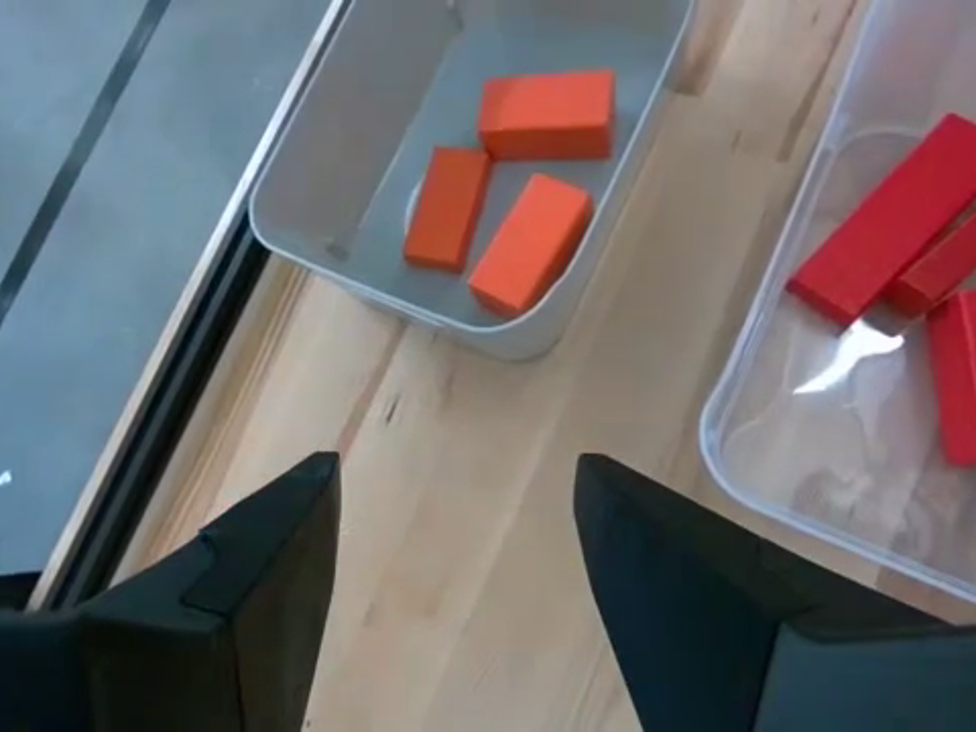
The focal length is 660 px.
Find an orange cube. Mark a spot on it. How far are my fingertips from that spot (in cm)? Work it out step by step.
Where the fingertips would meet: pixel (470, 487), depth ≈ 11.0 cm
Orange cube: pixel (537, 236), depth ≈ 29.2 cm
Ahead = object depth - fingertip depth = 29.2 - 11.0 = 18.2 cm
Right of the fingertips ≈ 4.7 cm
Down from the fingertips ≈ -7.9 cm
Straight-line distance = √(ahead² + right² + down²) = √(18.2² + 4.7² + (-7.9)²) = 20.4 cm
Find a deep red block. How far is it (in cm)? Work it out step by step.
Pixel: (962, 153)
Edges: (875, 191), (928, 242)
Apparent size = √((928 - 875)² + (242 - 191)²) = 74 px
Actual size ≈ 2.8 cm
Depth = focal length · actual size / apparent size = 660 · 2.8 / 74 = 25.0 cm
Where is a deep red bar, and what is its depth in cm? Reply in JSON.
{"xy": [966, 247], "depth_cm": 24.5}
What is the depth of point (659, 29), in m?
0.329
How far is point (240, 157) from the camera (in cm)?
151.2
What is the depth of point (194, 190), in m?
1.536
